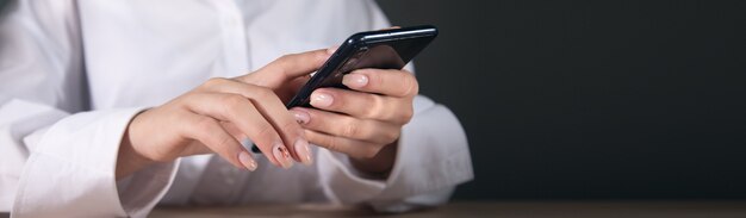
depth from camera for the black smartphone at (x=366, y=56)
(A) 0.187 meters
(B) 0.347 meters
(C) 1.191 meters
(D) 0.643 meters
(C)
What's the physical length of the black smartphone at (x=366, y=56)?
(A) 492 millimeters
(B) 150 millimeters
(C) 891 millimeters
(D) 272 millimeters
(B)
